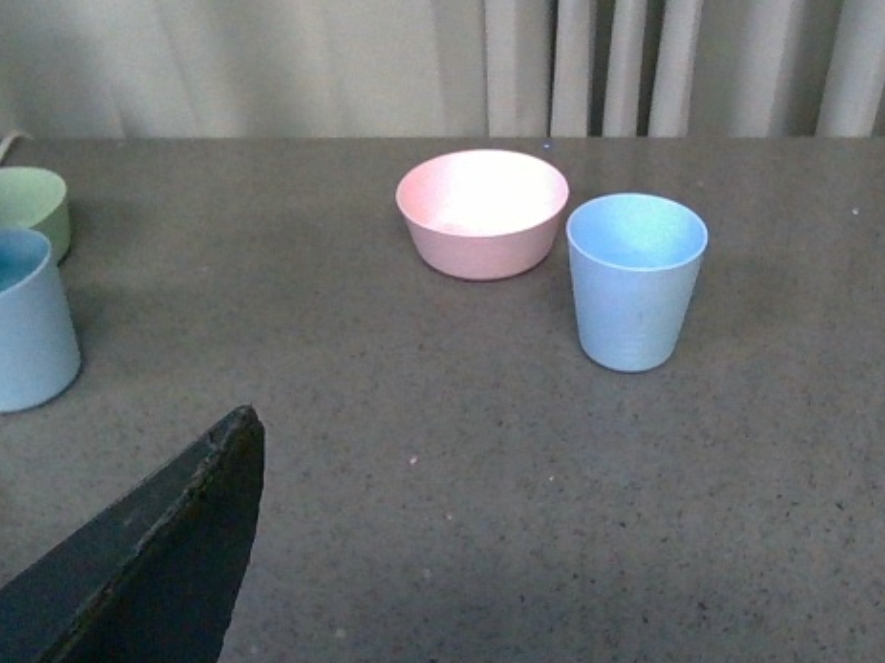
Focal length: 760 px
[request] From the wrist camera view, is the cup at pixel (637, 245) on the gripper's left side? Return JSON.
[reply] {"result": false}
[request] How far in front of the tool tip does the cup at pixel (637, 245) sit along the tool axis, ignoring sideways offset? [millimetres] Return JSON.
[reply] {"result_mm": 325}
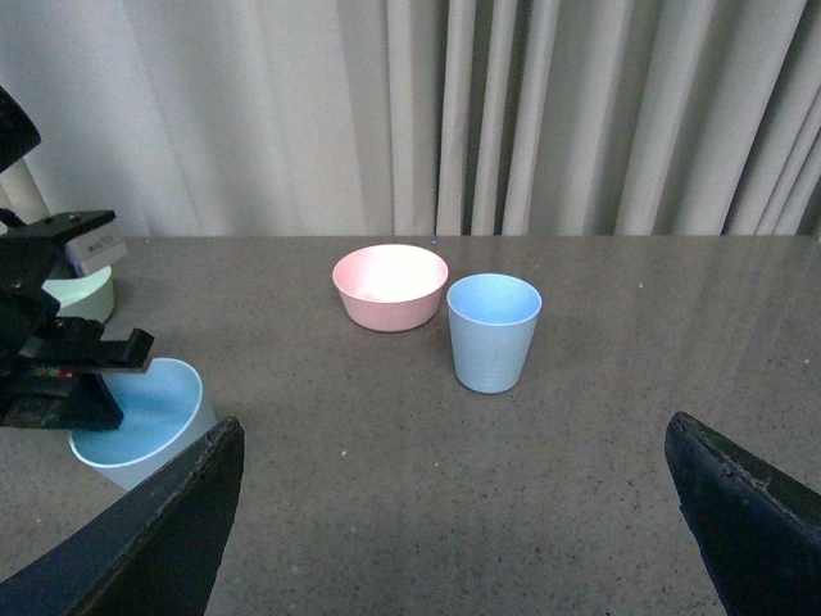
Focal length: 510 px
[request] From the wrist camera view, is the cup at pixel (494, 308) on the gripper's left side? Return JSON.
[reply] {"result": false}
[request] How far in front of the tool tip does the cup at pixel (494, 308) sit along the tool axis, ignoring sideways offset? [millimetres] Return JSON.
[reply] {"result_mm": 325}
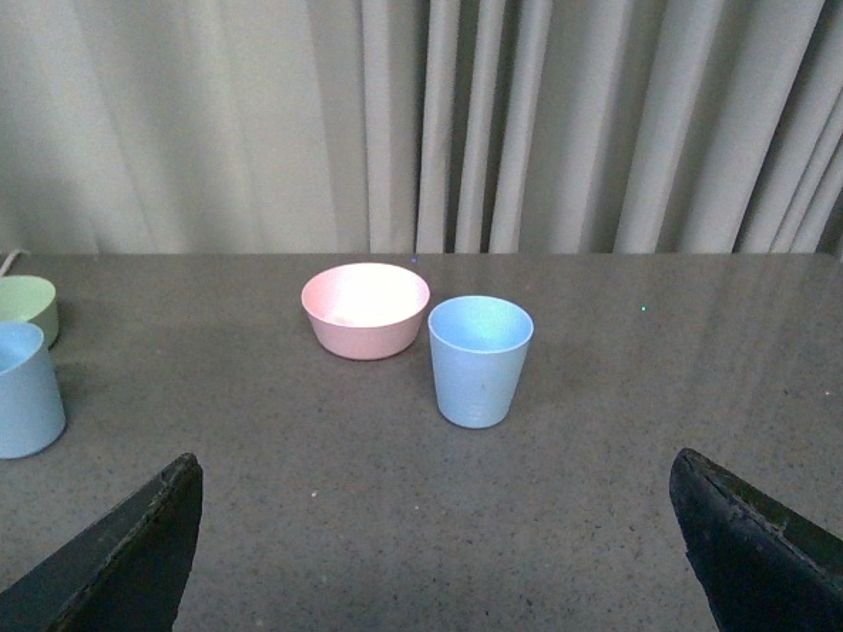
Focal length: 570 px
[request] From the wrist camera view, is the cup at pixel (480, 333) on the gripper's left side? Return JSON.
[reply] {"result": false}
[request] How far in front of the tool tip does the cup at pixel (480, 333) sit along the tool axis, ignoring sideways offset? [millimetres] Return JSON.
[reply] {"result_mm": 324}
